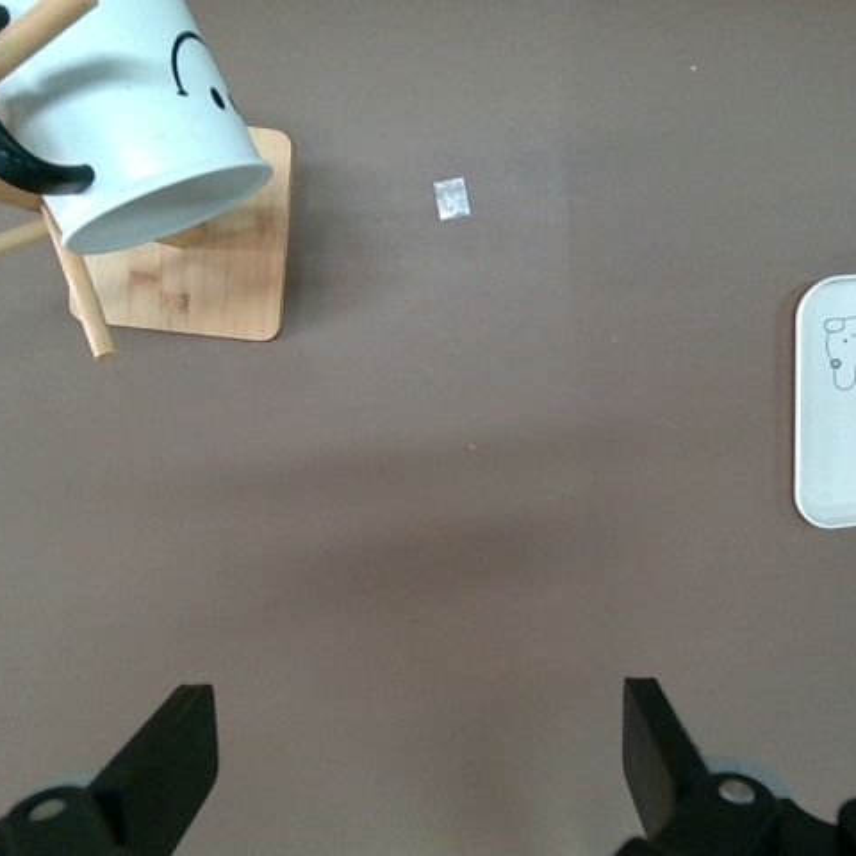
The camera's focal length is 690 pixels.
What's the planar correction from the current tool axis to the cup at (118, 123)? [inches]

Shift 5 in left and 7 in up.

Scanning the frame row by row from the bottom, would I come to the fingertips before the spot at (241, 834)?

No.

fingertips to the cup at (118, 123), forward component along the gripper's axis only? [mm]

110 mm ahead.

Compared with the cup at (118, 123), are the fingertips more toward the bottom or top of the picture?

The fingertips are closer to the bottom edge than the cup at (118, 123).

